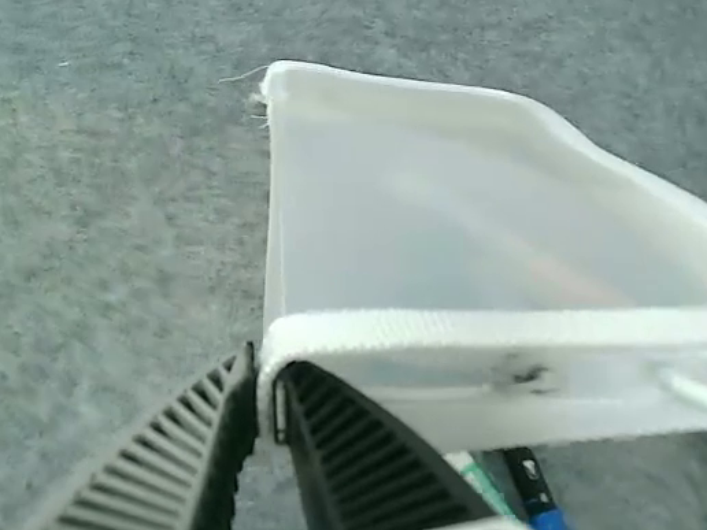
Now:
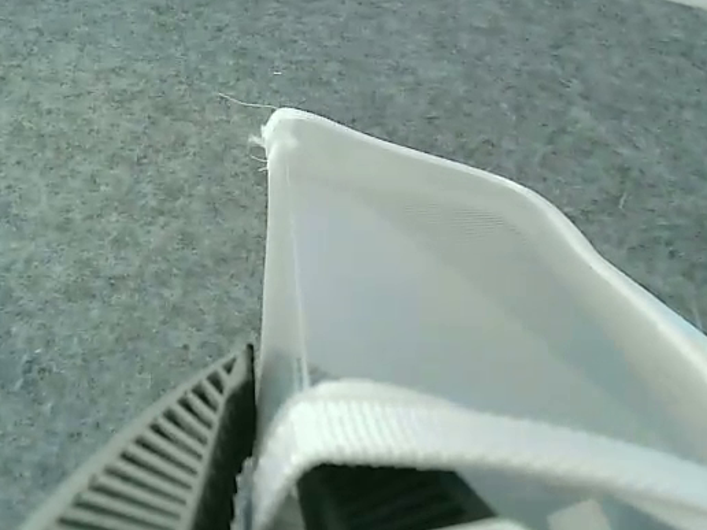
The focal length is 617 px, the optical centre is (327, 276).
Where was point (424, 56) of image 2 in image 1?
[224, 20]
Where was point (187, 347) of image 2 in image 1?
[3, 377]
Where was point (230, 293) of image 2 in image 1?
[45, 308]
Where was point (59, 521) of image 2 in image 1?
on the gripper
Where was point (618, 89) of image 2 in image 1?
[424, 21]
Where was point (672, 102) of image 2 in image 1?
[478, 24]
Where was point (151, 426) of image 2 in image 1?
on the gripper
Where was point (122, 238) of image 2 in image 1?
out of view
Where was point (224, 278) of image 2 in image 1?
[35, 294]
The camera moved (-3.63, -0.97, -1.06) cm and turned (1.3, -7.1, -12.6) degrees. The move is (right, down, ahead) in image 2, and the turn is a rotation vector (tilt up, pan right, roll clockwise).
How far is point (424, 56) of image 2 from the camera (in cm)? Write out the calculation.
Match in image 1: (224, 20)
Lens distortion: small
With the camera's turn undone = (224, 20) rotated by (-1.3, 7.1, 12.6) degrees = (357, 30)
Parallax in x = 357 - 424 = -67 px
Pixels from centre = 357 - 327 = 30 px
Depth = (focal length × move right - pixels from centre × move ahead) / parallax = (617 × (-3.63) - 30 × (-1.06)) / (-67) = (-2239.71 - (-31.8)) / (-67) = -2207.91 / (-67) = 33.0 cm
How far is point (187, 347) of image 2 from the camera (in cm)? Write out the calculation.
Match in image 1: (3, 377)
Lens distortion: small
With the camera's turn undone = (3, 377) rotated by (-1.3, 7.1, 12.6) degrees = (79, 324)
Parallax in x = 79 - 187 = -108 px
Pixels from centre = 79 - 327 = -248 px
Depth = (focal length × move right - pixels from centre × move ahead) / parallax = (617 × (-3.63) - (-248) × (-1.06)) / (-108) = (-2239.71 - 262.88) / (-108) = -2502.59 / (-108) = 23.2 cm
